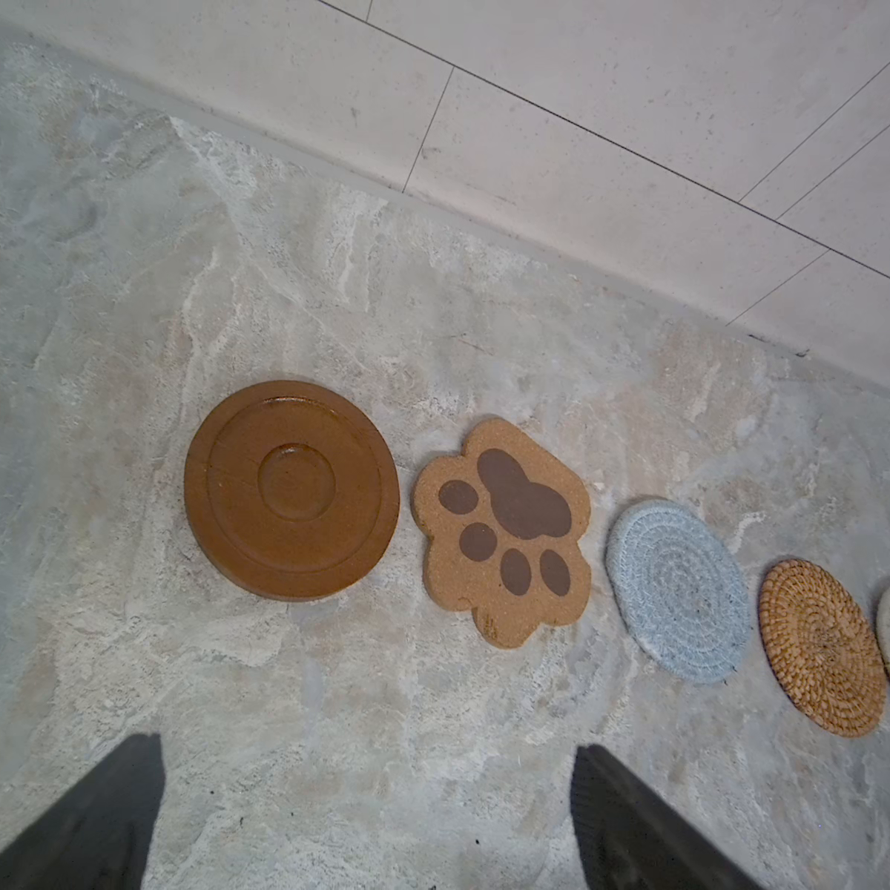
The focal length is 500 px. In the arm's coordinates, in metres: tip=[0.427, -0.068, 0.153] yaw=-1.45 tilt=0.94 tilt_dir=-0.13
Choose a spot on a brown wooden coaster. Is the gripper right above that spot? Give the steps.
Brown wooden coaster: at (291, 486)
Going straight down, the gripper lands at: (268, 727)
Error right in the picture ~ 0.002 m
Error up in the picture ~ 0.105 m
Picture right, in the arm's axes = (cos(yaw), sin(yaw)) = (cos(-1.45), sin(-1.45)) = (0.121, -0.993)
Picture up, in the arm's axes = (-sin(yaw), cos(yaw)) = (0.993, 0.121)
Move = error right * picture right + error up * picture up = 0.002 * (0.121, -0.993) + 0.105 * (0.993, 0.121) = (0.105, 0.011) m
Goal = tip + move = (0.427, -0.068) + (0.105, 0.011) = (0.532, -0.057) m
Length of the move = sqrt(0.105**2 + 0.011**2) = 0.106 m
Lined up (within 0.02 m)? 0.106 >= 0.02, so no
